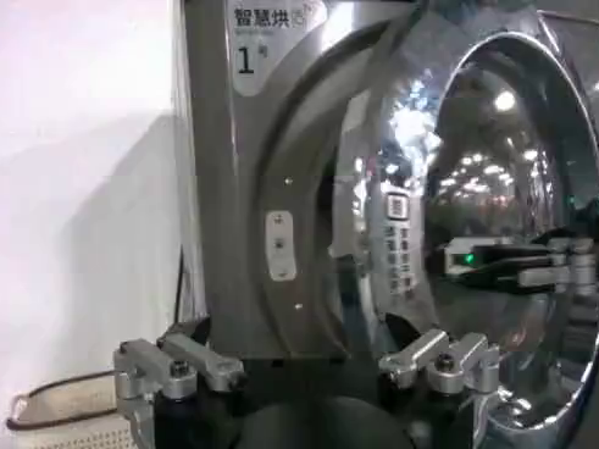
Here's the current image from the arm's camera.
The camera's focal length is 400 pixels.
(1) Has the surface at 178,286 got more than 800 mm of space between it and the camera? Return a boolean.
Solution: True
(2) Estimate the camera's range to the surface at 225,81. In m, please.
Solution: 0.460 m
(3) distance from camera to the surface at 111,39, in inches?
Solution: 45.8 in
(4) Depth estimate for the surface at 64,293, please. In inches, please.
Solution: 43.3 in
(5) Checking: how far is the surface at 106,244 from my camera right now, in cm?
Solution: 114.7 cm
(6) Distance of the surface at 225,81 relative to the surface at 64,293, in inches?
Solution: 36.9 in
